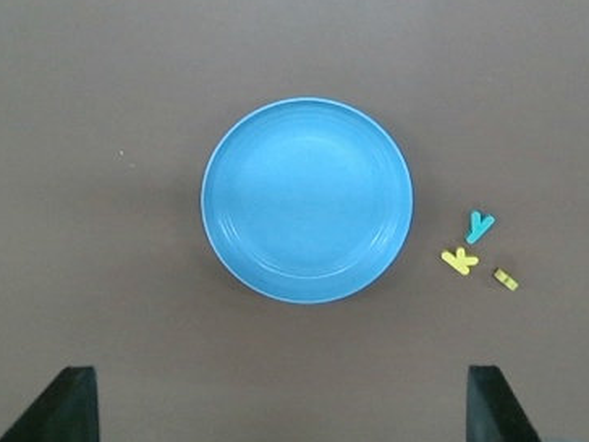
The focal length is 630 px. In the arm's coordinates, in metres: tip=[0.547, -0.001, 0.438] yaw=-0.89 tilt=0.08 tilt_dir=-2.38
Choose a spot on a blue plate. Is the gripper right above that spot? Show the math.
Blue plate: at (306, 203)
Going straight down, the gripper lands at: (310, 131)
Error right in the picture ≈ -0.005 m
Error up in the picture ≈ -0.069 m
Picture right, in the arm's axes = (cos(yaw), sin(yaw)) = (cos(-0.89), sin(-0.89)) = (0.629, -0.777)
Picture up, in the arm's axes = (-sin(yaw), cos(yaw)) = (0.777, 0.629)
Move = error right × picture right + error up × picture up = -0.005 × (0.629, -0.777) + (-0.069) × (0.777, 0.629) = (-0.057, -0.040) m
Target = tip + move = (0.547, -0.001) + (-0.057, -0.040) = (0.490, -0.041) m
Distance to move = √((-0.057)² + (-0.040)²) = 0.070 m
Lined up (within 0.02 m)? 0.070 ≥ 0.02, so no
